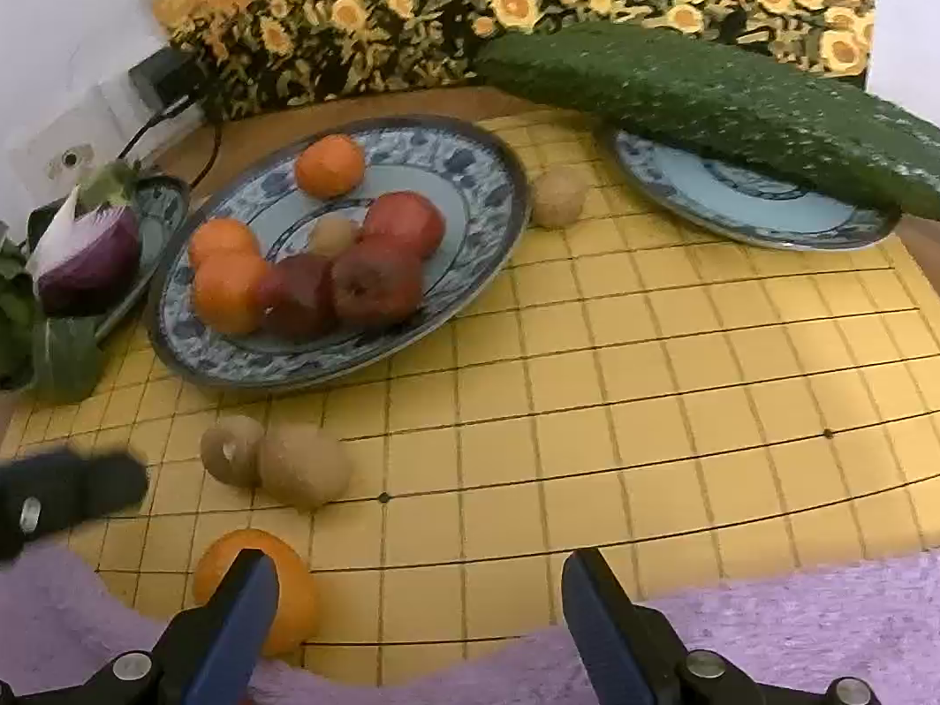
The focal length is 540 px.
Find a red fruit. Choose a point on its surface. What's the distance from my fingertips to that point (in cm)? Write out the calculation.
Where the fingertips would meet: pixel (428, 565), depth ~ 12.9 cm
Red fruit: pixel (409, 220), depth ~ 18.7 cm
Ahead = object depth - fingertip depth = 18.7 - 12.9 = 5.8 cm
Right of the fingertips ~ -0.6 cm
Down from the fingertips ~ -10.7 cm
Straight-line distance = sqrt(ahead**2 + right**2 + down**2) = sqrt(5.8**2 + (-0.6)**2 + (-10.7)**2) = 12.2 cm
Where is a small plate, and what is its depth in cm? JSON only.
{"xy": [458, 163], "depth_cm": 23.6}
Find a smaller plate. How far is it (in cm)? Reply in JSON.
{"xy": [753, 208], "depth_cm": 18.6}
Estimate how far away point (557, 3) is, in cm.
24.3
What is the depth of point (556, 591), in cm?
13.8
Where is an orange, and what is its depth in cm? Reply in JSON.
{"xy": [330, 163], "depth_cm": 22.9}
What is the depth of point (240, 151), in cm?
34.7
